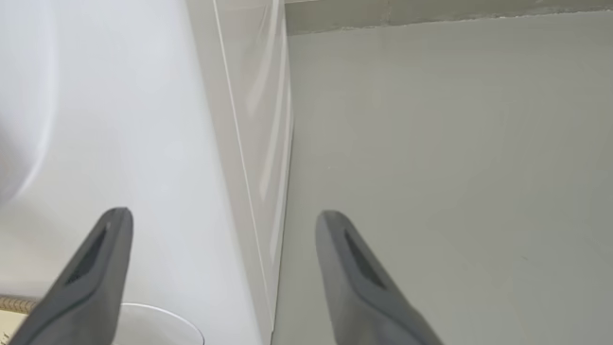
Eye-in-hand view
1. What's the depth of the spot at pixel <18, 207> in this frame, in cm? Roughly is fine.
29 cm
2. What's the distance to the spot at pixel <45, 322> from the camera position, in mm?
63 mm
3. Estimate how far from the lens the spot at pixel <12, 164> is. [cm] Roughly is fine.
28 cm
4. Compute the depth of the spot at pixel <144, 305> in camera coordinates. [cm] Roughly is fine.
37 cm
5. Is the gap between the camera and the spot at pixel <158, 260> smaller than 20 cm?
no
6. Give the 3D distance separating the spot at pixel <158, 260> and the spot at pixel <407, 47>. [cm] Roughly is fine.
68 cm
